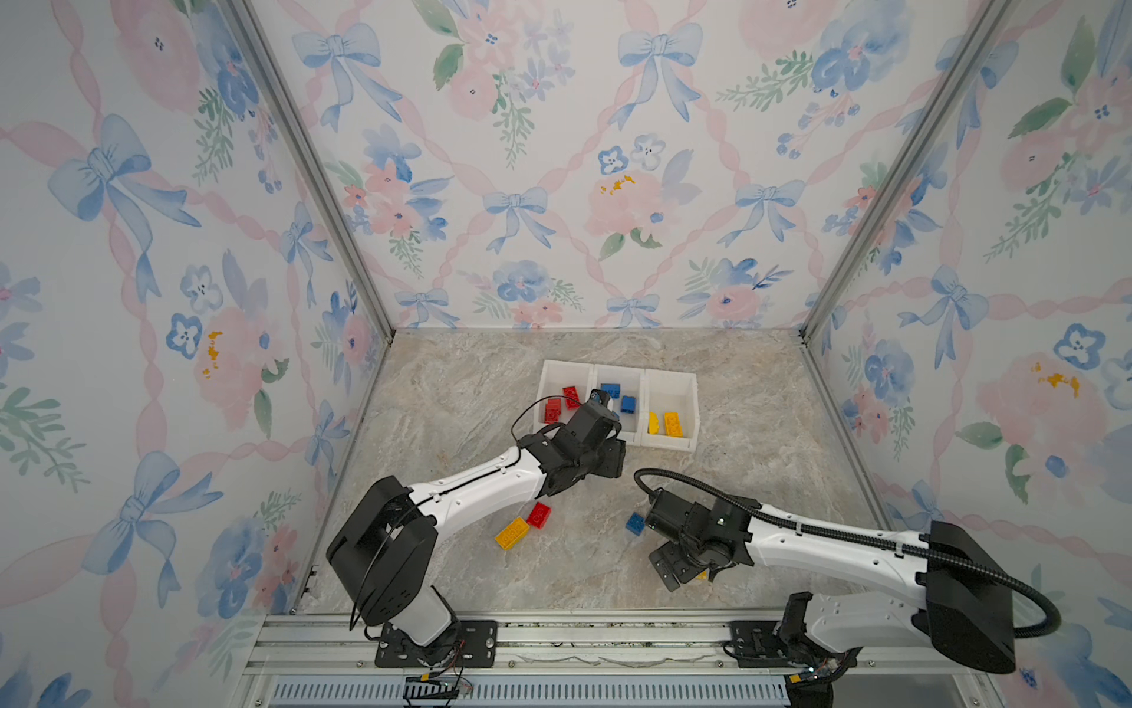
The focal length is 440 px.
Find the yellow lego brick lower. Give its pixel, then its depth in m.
(516, 530), 0.867 m
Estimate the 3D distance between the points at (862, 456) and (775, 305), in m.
0.440
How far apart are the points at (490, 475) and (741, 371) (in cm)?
82.6
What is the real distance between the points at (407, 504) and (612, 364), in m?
0.764
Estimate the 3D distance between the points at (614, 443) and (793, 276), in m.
0.722
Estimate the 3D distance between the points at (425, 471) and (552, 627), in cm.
41.8
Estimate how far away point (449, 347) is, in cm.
119.8
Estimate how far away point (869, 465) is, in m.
1.025
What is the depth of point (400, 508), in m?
0.486
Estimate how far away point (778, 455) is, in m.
0.992
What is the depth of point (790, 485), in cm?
94.8
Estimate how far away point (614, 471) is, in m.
0.759
